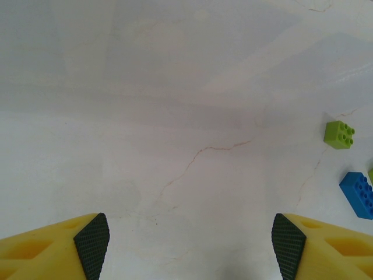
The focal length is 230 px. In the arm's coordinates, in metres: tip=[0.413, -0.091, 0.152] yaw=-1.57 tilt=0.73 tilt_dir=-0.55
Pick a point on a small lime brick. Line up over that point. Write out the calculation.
Small lime brick: pixel (340, 134)
Spot straight below the gripper: (129, 198)
Offset right in the image ≈ 0.284 m
Offset up in the image ≈ 0.075 m
Image right, in the arm's axes = (cos(yaw), sin(yaw)) = (cos(-1.57), sin(-1.57)) = (0.001, -1.000)
Image up, in the arm's axes = (-sin(yaw), cos(yaw)) = (1.000, 0.001)
Move = offset right × image right + offset up × image up = 0.284 × (0.001, -1.000) + 0.075 × (1.000, 0.001) = (0.075, -0.284) m
New position = tip + move = (0.413, -0.091) + (0.075, -0.284) = (0.488, -0.375) m
Distance to move = √(0.075² + (-0.284)²) = 0.294 m
Lined up already (within 0.02 m)? 0.294 ≥ 0.02, so no
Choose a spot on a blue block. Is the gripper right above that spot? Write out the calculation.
Blue block: pixel (356, 195)
Spot straight below the gripper: (129, 198)
Offset right in the image ≈ 0.315 m
Offset up in the image ≈ -0.010 m
Image right, in the arm's axes = (cos(yaw), sin(yaw)) = (cos(-1.57), sin(-1.57)) = (0.001, -1.000)
Image up, in the arm's axes = (-sin(yaw), cos(yaw)) = (1.000, 0.001)
Move = offset right × image right + offset up × image up = 0.315 × (0.001, -1.000) + (-0.010) × (1.000, 0.001) = (-0.010, -0.315) m
New position = tip + move = (0.413, -0.091) + (-0.010, -0.315) = (0.403, -0.406) m
Distance to move = √((-0.010)² + (-0.315)²) = 0.315 m
Lined up (within 0.02 m)? 0.315 ≥ 0.02, so no
